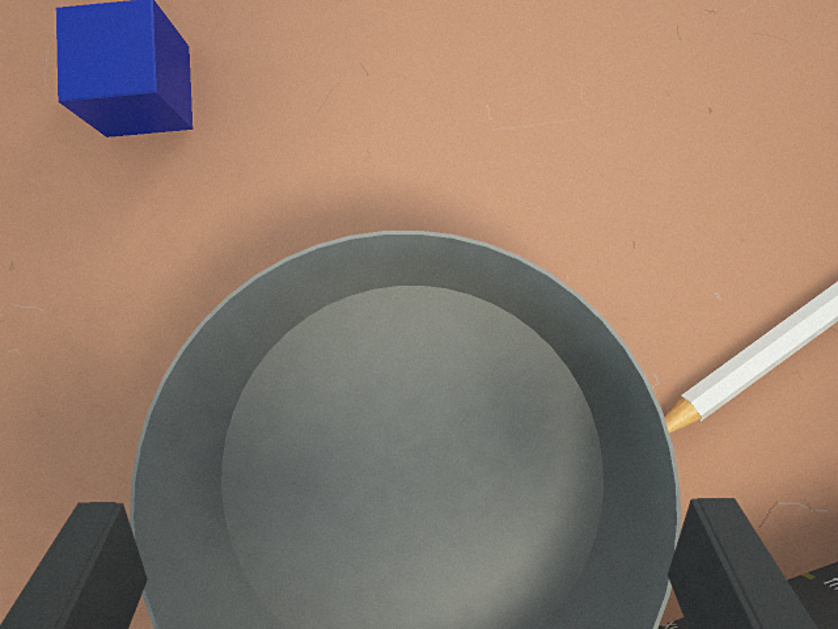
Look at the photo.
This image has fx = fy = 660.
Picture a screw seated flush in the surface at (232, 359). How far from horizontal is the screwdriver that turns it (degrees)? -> 11
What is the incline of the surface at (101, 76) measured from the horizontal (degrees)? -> 0
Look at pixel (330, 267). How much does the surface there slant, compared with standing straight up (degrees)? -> 7
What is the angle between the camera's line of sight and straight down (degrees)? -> 6
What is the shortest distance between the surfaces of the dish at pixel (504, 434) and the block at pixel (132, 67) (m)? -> 0.075
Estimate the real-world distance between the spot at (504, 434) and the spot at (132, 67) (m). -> 0.171
